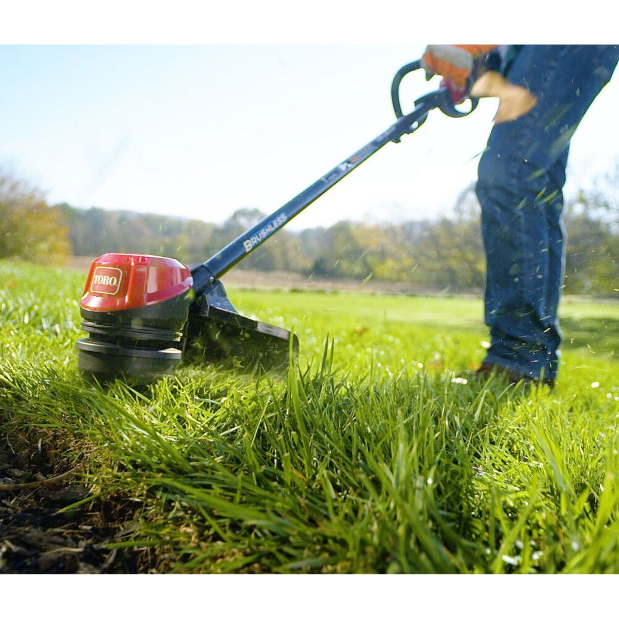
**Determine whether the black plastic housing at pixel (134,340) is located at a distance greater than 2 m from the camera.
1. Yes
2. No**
2.

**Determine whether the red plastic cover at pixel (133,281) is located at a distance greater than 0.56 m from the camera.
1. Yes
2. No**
1.

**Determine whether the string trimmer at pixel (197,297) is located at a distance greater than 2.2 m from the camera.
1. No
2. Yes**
1.

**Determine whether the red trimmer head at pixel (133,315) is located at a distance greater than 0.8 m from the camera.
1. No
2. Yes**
2.

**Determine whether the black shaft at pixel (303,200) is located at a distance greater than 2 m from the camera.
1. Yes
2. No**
2.

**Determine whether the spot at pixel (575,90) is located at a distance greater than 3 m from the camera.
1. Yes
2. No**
2.

